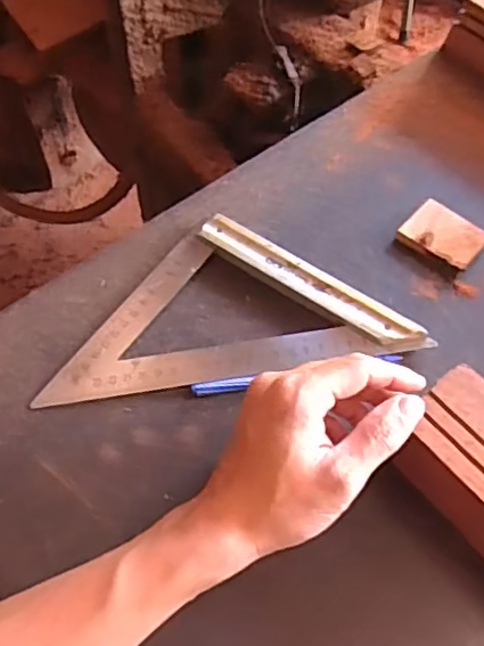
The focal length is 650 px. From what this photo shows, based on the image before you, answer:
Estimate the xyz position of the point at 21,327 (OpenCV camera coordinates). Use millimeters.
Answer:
(-154, 3, 454)

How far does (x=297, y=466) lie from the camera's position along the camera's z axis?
0.331m

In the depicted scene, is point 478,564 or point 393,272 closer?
point 478,564

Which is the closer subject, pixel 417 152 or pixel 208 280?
pixel 208 280

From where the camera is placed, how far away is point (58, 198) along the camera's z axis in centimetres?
155.9

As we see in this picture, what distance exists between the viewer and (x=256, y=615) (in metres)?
0.358

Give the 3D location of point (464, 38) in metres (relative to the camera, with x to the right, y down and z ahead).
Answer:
(0.193, -0.247, 0.574)

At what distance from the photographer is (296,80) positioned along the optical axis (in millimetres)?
668

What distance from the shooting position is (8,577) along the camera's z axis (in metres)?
0.371

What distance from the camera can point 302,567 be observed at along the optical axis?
367 mm

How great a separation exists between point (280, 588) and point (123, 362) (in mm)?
173

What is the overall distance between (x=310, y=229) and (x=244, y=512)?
0.244 metres

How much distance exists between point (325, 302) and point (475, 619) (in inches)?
8.30

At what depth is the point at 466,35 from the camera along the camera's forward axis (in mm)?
572

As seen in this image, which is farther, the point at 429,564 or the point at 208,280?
the point at 208,280

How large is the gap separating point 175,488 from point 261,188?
247 mm

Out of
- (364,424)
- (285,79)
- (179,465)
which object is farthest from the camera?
(285,79)

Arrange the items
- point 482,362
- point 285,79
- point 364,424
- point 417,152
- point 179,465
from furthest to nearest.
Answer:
point 285,79, point 417,152, point 482,362, point 179,465, point 364,424

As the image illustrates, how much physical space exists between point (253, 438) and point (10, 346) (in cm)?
20.2

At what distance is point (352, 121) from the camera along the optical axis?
1.822 ft

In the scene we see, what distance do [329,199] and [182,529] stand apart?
0.953ft

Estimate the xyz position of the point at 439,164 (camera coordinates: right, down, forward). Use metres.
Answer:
(0.158, -0.127, 0.531)

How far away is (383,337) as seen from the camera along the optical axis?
1.439ft
